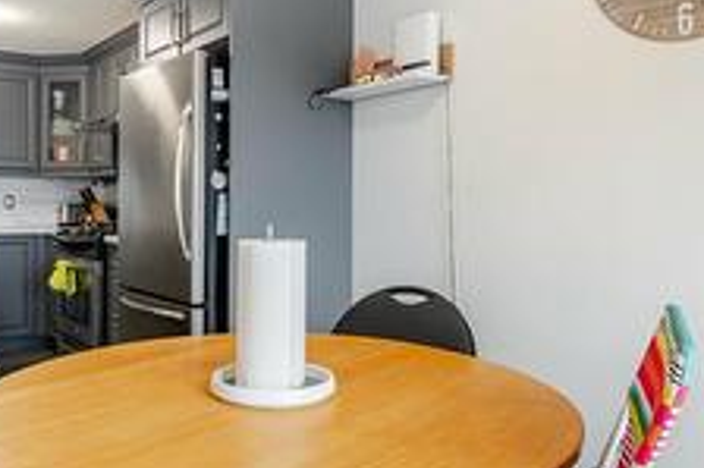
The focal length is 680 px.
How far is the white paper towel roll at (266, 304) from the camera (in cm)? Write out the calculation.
Edges: (270, 237), (270, 390)
Real size ≈ 29.1 cm
Apparent size = 390 - 237 = 153 px
Distance from the camera = focal length · real size / apparent size = 680 · 29.1 / 153 = 129.3 cm
